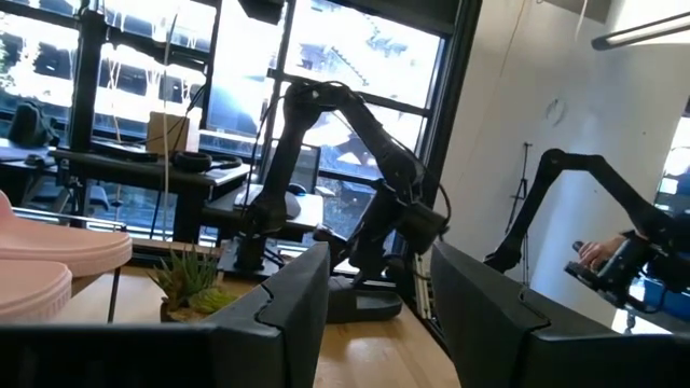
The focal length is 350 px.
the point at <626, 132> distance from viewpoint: 245.3 cm
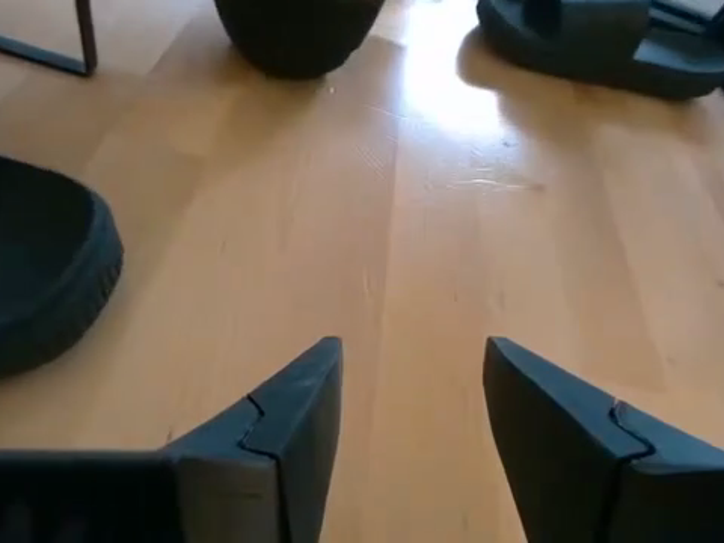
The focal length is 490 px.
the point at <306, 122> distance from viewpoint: 27.1 cm
